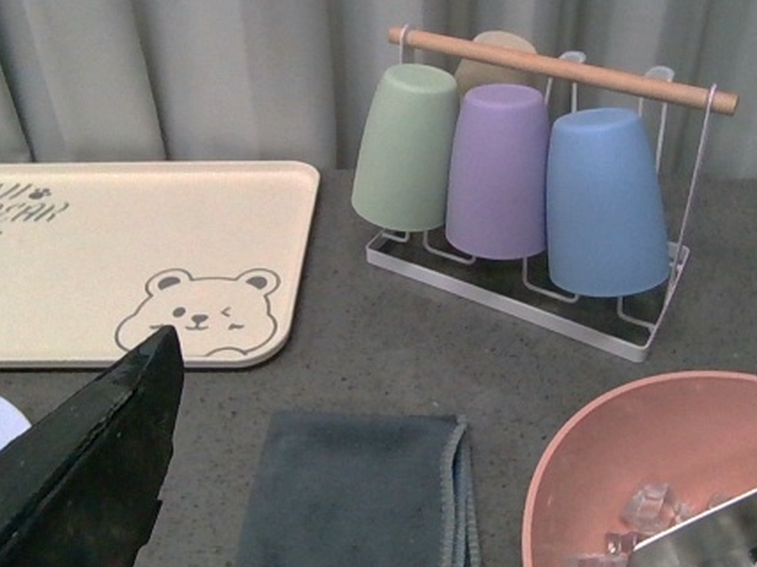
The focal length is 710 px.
am i left of the pink bowl at x=595, y=453
True or false?
True.
If I want the jaws centered on the pink bowl at x=595, y=453 vertically in the wrist view, how far up or down do I go? In meters, please.
down by 0.199
Please estimate how far the pink bowl at x=595, y=453 lies ahead of the gripper tips along its pointing axis. In meters, please. Number only.
0.143
